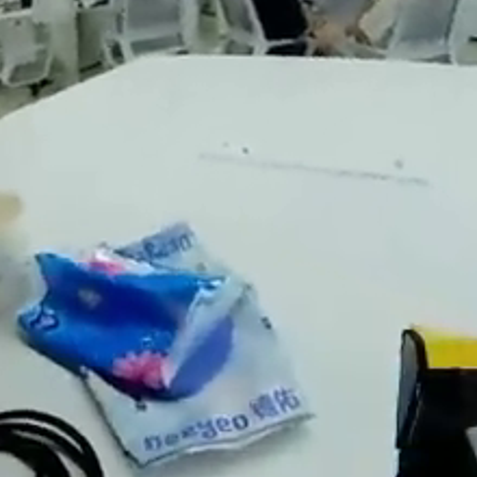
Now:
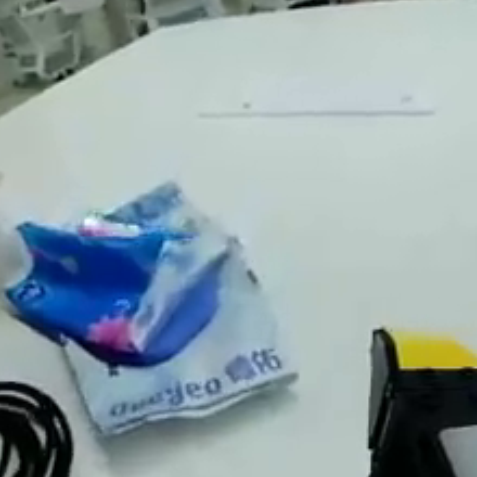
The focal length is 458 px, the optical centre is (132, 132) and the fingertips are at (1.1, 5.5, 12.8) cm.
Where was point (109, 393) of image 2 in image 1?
[140, 426]
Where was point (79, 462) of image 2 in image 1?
out of view
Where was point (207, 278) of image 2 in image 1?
[225, 321]
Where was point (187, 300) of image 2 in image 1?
[209, 341]
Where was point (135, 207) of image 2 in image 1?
[146, 244]
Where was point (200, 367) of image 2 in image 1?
[228, 404]
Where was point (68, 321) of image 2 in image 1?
[88, 354]
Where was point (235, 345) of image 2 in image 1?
[257, 385]
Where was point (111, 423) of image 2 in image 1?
[149, 456]
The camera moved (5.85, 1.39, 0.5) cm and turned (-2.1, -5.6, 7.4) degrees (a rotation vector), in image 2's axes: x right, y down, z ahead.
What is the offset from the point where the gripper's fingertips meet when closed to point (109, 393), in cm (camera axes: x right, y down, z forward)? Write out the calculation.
In image 1: (140, 426)
Lens distortion: too large to triangulate
Depth by eye ≈ 21.4 cm
Right of the camera ≈ -1.2 cm
Down from the camera ≈ 13.9 cm
From the fingertips = (right, down, depth) − fingertips = (-1.2, 13.9, 21.4) − (1.1, 5.5, 12.8) = (-2.3, 8.4, 8.6) cm
Between the fingers? no
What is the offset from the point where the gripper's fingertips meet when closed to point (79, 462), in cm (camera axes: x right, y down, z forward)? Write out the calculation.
In image 1: out of view, so can't triangulate
Depth by eye ≈ 18.7 cm
Right of the camera ≈ -2.7 cm
Down from the camera ≈ 16.8 cm
From the fingertips = (right, down, depth) − fingertips = (-2.7, 16.8, 18.7) − (1.1, 5.5, 12.8) = (-3.8, 11.3, 5.9) cm
Between the fingers? no
